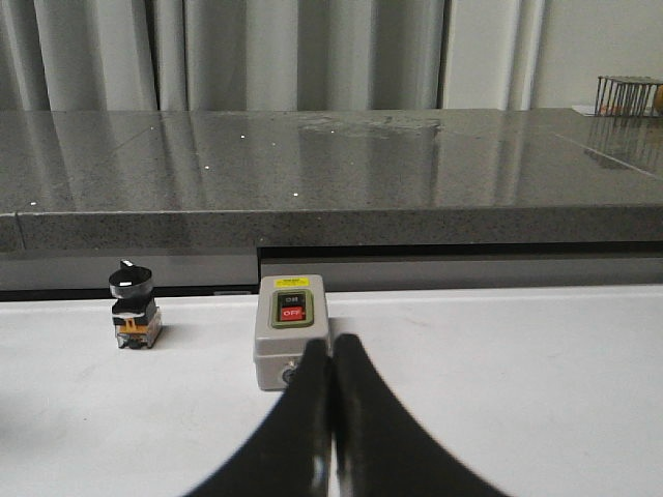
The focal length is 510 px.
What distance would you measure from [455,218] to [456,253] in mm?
54

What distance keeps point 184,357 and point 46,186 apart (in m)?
0.282

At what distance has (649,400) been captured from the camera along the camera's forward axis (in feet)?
1.287

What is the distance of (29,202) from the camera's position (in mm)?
521

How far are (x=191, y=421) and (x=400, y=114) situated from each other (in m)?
0.836

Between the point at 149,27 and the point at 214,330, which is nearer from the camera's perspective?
the point at 214,330

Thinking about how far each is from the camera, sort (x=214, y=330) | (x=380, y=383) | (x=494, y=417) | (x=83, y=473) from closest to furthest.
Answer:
1. (x=380, y=383)
2. (x=83, y=473)
3. (x=494, y=417)
4. (x=214, y=330)

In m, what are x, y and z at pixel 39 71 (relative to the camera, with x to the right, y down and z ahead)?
(-0.591, -0.337, 1.055)

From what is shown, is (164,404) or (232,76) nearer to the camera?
(164,404)

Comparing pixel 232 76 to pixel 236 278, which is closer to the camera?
pixel 236 278

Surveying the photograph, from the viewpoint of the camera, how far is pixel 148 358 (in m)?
0.435

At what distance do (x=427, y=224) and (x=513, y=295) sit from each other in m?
0.126

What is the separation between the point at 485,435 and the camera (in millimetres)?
358

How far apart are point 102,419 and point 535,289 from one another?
435 millimetres

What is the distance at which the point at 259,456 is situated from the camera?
6.9cm

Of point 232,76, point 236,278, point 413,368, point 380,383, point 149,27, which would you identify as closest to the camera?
point 380,383

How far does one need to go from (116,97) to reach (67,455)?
2.918 ft

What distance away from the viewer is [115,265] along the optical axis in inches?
20.59

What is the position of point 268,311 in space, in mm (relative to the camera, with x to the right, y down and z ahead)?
(-48, 61, 413)

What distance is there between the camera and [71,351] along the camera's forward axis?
17.44 inches

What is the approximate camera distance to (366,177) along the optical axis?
0.614 m

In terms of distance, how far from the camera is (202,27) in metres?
1.015

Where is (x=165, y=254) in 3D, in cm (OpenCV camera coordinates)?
(-16.6, 1.8, 52.1)
